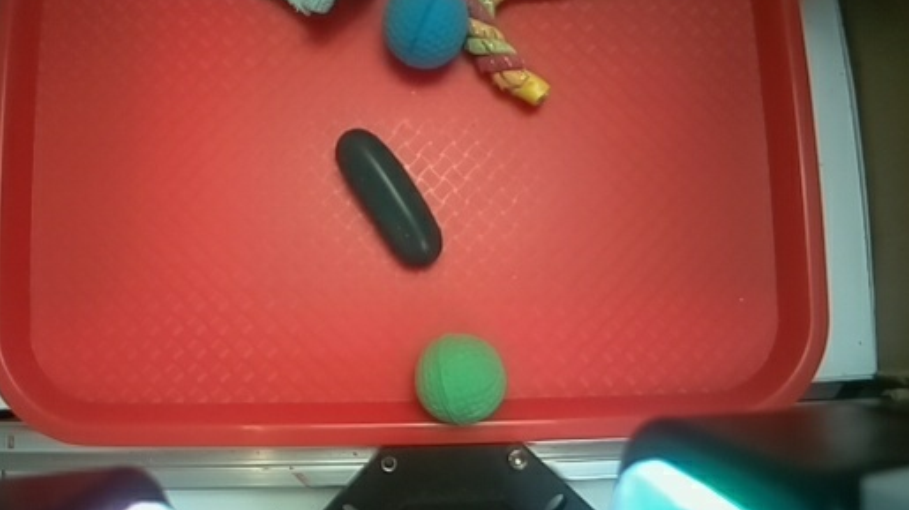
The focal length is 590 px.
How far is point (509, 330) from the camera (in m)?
0.285
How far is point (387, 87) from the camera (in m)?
0.291
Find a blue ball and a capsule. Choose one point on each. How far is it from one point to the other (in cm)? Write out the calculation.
Blue ball: at (429, 22), depth ≈ 25.5 cm
Capsule: at (389, 196), depth ≈ 26.5 cm
Difference in the image plane ≈ 7.9 cm
Depth difference = 26.5 − 25.5 = 1.0 cm
Total distance = √(difference in the image plane² + depth difference²) = √(7.9² + 1.0²) = 8.0 cm
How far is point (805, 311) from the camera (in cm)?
27.6
